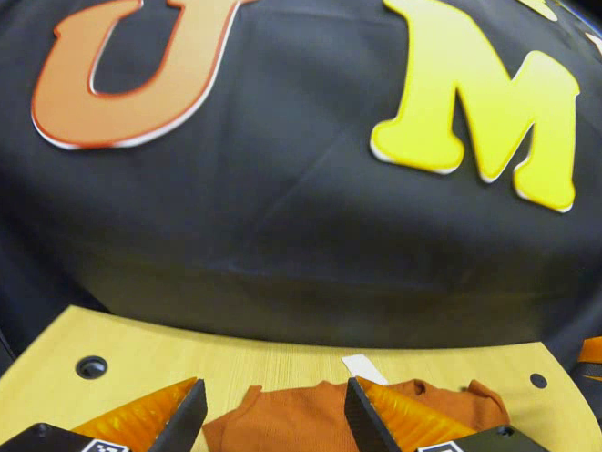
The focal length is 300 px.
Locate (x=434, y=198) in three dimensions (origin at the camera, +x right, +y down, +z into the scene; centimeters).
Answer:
(17.9, -4.8, 36.3)

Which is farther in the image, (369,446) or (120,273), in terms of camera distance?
(120,273)

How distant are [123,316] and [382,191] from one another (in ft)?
1.561

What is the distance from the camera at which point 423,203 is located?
0.366 metres

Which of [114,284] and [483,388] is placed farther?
[114,284]

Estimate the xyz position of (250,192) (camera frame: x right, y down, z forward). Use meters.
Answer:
(-0.062, -0.048, 0.359)

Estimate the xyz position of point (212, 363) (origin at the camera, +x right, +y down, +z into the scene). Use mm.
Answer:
(-124, 215, 351)

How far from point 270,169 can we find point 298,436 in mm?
361

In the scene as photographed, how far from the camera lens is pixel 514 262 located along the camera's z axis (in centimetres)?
41.1

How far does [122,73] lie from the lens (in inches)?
11.38

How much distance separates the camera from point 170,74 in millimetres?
298

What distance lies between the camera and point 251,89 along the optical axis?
0.318m

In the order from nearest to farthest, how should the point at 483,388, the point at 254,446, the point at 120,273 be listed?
the point at 254,446 < the point at 483,388 < the point at 120,273

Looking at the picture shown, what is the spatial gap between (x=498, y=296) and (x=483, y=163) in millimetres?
285

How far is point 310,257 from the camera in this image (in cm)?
39.6

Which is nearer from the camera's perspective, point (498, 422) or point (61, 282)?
point (498, 422)

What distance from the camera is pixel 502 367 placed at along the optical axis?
0.381 m

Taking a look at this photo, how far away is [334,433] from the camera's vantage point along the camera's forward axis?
0.252 meters

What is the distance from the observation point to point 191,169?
34.4 cm

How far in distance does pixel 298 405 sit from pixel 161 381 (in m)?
0.184

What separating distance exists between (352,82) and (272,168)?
16.1 cm

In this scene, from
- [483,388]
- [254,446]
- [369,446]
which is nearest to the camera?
[369,446]

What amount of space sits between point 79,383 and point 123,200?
299mm
